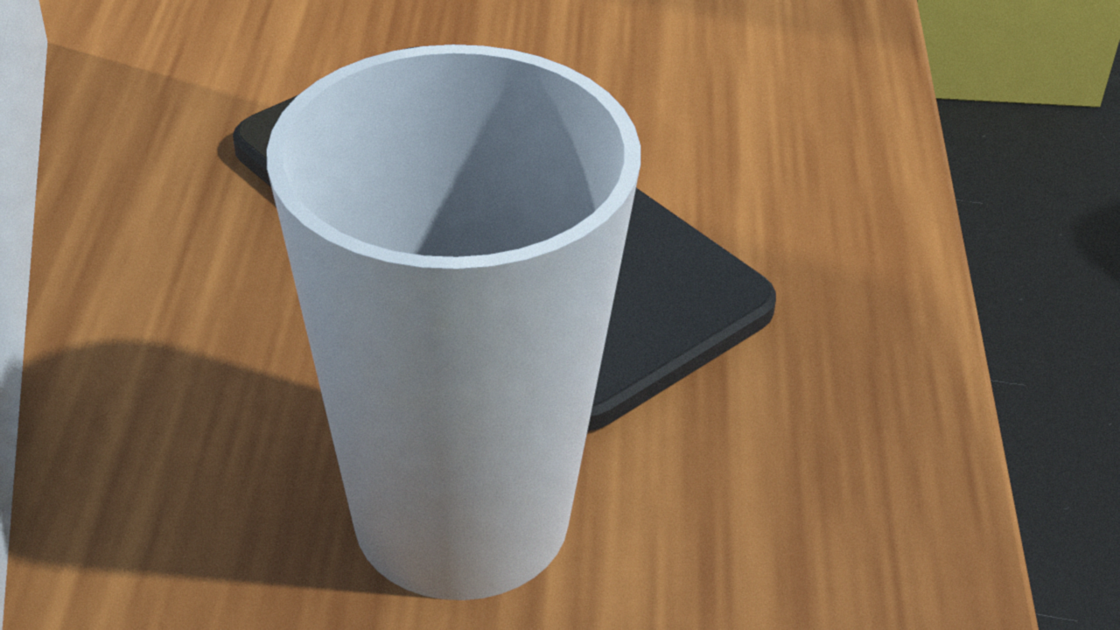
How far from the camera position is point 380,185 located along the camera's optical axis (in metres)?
0.347

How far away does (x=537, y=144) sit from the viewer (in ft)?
1.125

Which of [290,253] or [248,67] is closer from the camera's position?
[290,253]

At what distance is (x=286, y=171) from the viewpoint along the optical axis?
31.0cm

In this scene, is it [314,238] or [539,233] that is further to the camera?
[539,233]

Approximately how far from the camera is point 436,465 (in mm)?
328

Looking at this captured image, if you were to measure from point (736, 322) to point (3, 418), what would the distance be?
6.88 inches

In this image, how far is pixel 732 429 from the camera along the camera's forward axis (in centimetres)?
40.3

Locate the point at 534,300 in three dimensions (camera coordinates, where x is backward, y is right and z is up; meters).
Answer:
(-0.298, -0.005, 0.003)

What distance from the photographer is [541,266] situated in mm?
292

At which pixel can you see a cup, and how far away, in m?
(464, 338), 0.300 m

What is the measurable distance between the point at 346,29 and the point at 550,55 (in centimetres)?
6.5

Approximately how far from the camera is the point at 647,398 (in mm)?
407

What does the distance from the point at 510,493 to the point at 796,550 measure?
0.245ft

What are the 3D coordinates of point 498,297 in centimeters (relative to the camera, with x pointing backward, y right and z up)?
(-29.4, -1.1, 0.3)

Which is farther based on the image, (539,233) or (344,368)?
(539,233)

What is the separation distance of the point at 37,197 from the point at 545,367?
20.8cm

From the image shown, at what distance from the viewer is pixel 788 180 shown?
0.476 m
